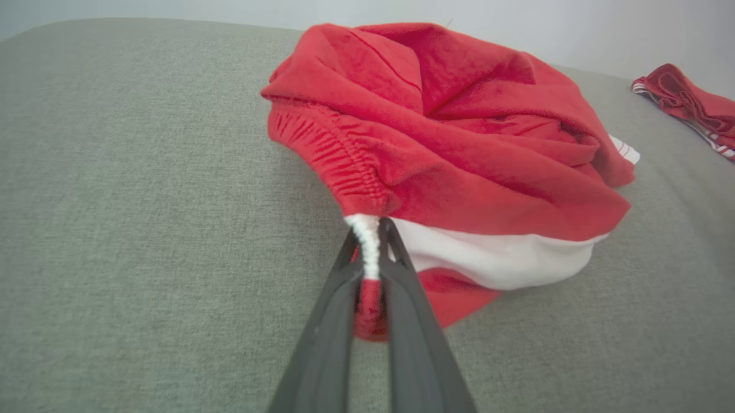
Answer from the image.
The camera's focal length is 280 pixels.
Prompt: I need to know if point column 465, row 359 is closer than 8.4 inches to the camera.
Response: yep

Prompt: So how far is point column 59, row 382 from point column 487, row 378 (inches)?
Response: 7.3 inches

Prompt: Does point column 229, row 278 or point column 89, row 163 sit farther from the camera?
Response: point column 89, row 163

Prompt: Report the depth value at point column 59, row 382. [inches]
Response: 4.2 inches

